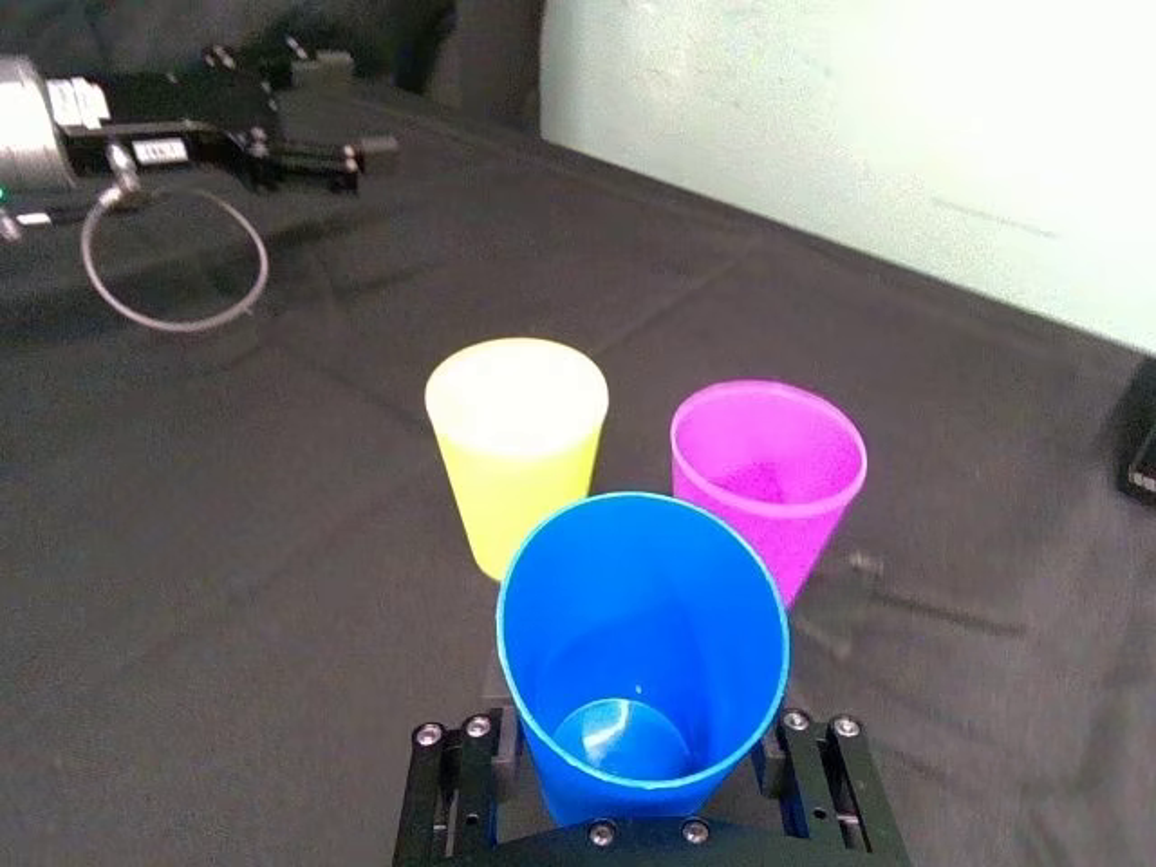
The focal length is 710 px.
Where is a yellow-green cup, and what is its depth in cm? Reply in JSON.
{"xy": [515, 405], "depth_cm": 27.5}
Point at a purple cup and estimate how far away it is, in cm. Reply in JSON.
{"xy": [768, 456], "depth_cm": 27.2}
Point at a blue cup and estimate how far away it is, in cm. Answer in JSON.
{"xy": [643, 642], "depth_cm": 18.7}
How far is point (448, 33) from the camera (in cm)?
84.8
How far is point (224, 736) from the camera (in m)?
0.240
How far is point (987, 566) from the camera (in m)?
0.304
